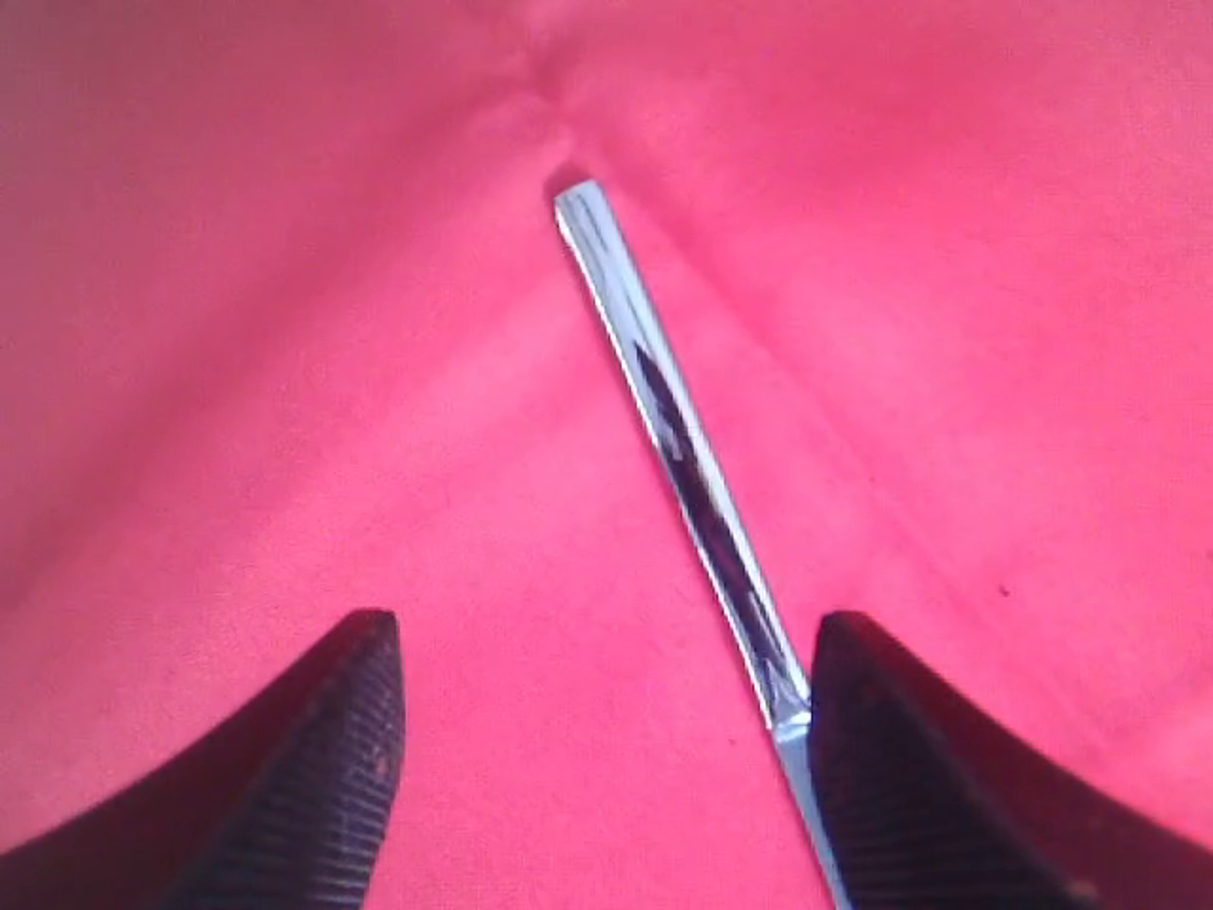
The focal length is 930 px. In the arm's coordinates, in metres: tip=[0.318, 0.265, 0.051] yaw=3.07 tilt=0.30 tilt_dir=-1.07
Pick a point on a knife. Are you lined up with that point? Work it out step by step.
Knife: pixel (683, 476)
Where the gripper would land: (647, 547)
Offset right in the image ≈ 0.006 m
Offset up in the image ≈ 0.014 m
Image right, in the arm's axes = (cos(yaw), sin(yaw)) = (cos(3.07), sin(3.07)) = (-0.997, 0.072)
Image up, in the arm's axes = (-sin(yaw), cos(yaw)) = (-0.072, -0.997)
Move = offset right · image right + offset up · image up = 0.006 · (-0.997, 0.072) + 0.014 · (-0.072, -0.997) = (-0.007, -0.014) m
Goal = tip + move = (0.318, 0.265) + (-0.007, -0.014) = (0.311, 0.251) m
Length of the move = √((-0.007)² + (-0.014)²) = 0.016 m
Lined up (within 0.02 m)? 0.016 < 0.02, so yes
